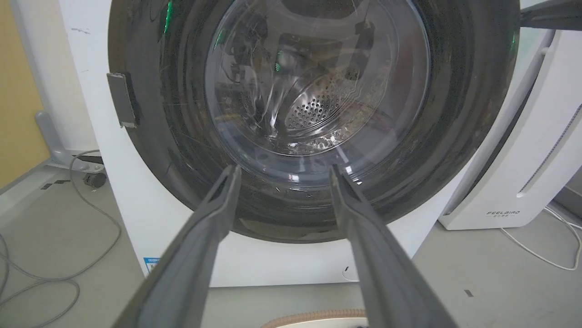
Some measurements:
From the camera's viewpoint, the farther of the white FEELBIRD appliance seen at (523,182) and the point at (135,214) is the white FEELBIRD appliance seen at (523,182).
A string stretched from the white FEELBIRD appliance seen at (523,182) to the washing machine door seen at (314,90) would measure 77.6 cm.
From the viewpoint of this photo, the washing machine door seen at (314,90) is 34.4 cm away.
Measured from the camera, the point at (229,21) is 26.3 cm away.
